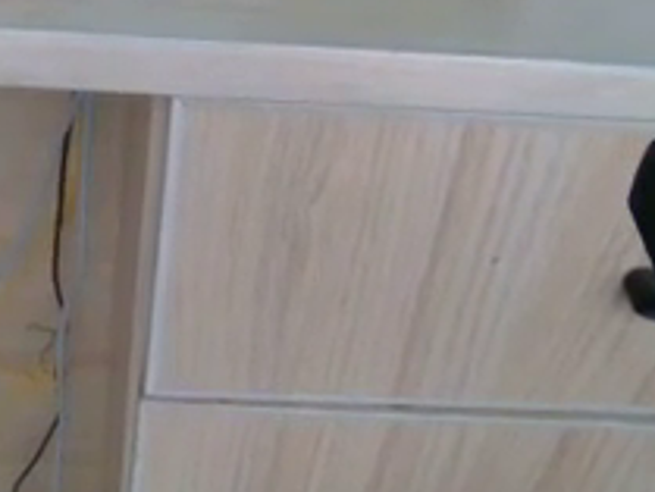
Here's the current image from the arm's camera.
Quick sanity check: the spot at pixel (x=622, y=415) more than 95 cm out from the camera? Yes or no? no
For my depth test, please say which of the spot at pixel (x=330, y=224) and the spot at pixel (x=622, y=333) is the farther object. the spot at pixel (x=622, y=333)
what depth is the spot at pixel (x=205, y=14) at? roughly 30.0 cm
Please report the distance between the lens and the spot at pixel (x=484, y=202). roughly 34.3 cm
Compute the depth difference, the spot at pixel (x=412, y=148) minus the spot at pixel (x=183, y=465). roughly -8.7 cm
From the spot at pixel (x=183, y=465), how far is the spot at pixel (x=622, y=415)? roughly 17.3 cm
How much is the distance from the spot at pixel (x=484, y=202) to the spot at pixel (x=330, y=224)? roughly 5.0 cm
